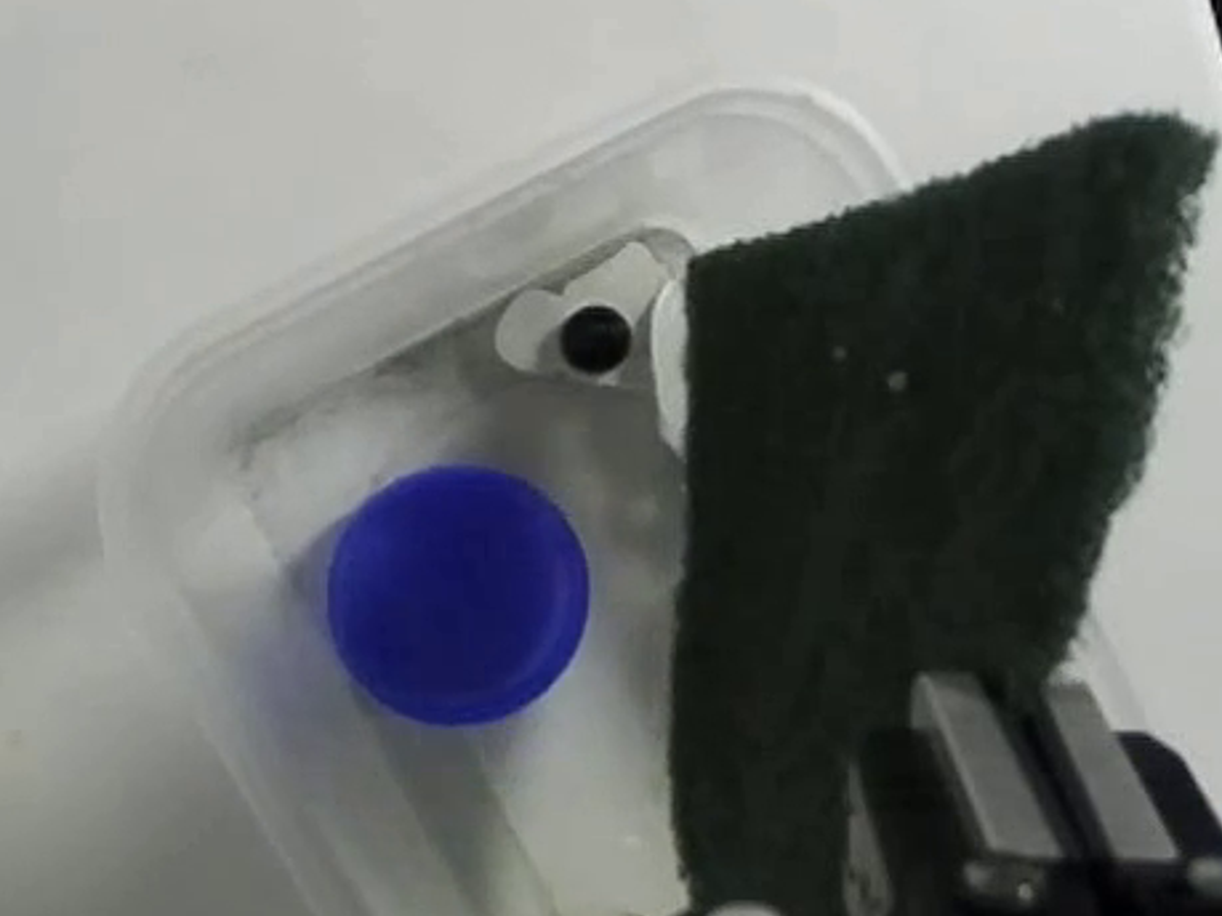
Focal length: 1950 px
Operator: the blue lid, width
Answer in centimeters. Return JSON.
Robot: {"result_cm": 3.8}
